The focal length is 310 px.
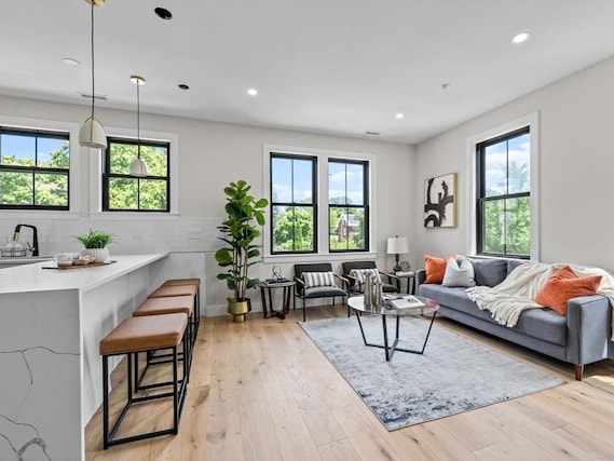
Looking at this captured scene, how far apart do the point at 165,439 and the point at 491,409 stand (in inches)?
81.2

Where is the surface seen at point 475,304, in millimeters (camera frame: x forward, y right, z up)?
(3276, 1852, -816)

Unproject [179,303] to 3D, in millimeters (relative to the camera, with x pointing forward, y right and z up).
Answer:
(2572, -1048, -606)

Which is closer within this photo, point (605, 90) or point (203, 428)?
point (203, 428)

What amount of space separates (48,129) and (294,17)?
349 cm

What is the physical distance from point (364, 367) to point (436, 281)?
2.14 m

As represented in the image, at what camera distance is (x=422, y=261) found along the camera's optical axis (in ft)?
18.2

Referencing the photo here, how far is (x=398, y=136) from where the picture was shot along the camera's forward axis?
5.15 meters

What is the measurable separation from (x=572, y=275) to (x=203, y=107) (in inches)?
176

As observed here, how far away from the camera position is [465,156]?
4.45 metres

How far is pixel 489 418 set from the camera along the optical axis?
74.8 inches

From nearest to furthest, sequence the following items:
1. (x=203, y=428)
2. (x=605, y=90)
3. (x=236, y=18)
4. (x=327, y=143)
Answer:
(x=203, y=428), (x=236, y=18), (x=605, y=90), (x=327, y=143)

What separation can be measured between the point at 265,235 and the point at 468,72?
3295mm

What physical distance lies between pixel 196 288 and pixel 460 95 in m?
3.83

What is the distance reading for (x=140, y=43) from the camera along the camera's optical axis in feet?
8.79

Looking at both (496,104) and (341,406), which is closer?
(341,406)

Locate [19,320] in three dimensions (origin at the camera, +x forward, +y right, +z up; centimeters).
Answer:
(143, -129, -40)

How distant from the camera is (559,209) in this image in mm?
3207

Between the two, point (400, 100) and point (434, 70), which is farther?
point (400, 100)

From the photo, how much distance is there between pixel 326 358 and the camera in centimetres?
287

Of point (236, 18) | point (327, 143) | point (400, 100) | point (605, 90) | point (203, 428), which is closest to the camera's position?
point (203, 428)

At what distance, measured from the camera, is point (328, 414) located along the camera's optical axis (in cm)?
200

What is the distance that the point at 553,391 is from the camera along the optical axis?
220 cm
